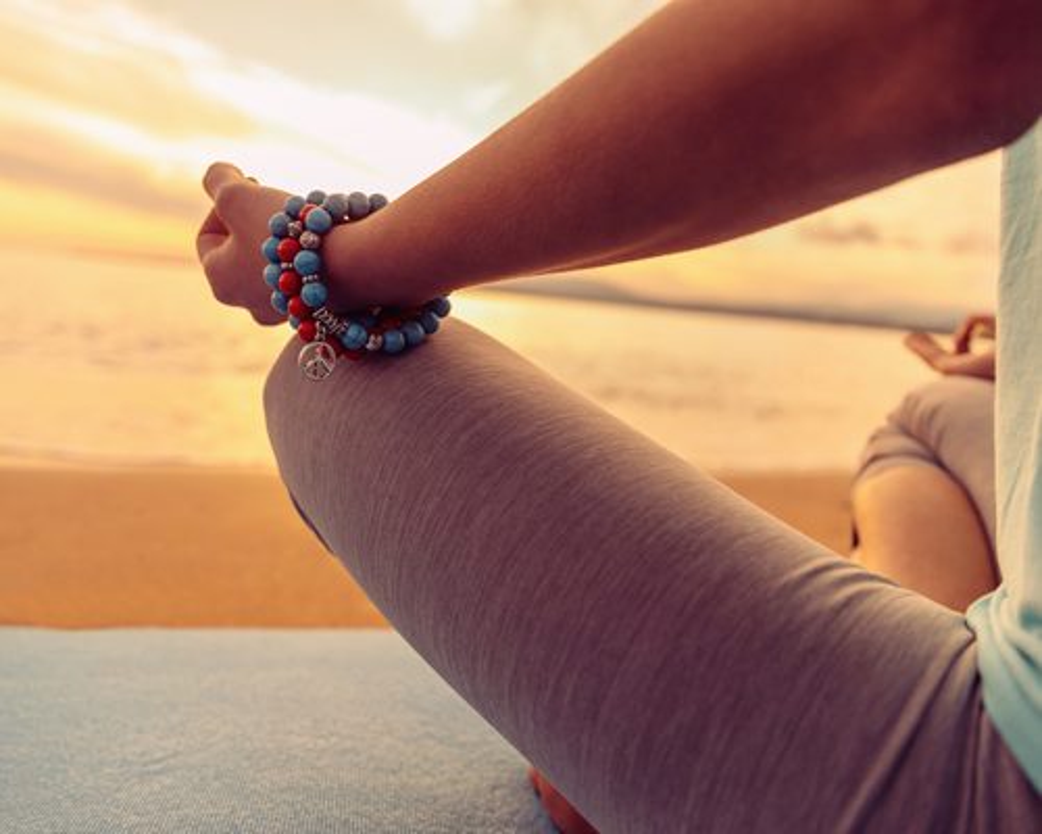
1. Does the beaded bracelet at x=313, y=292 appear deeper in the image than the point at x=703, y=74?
yes
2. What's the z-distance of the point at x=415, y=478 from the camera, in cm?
It's about 54.9 cm away.
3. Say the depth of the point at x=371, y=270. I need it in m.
Close to 0.570 m.
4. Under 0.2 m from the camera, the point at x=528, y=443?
no
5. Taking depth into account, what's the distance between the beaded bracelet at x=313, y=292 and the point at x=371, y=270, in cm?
Looks like 2.7 cm.
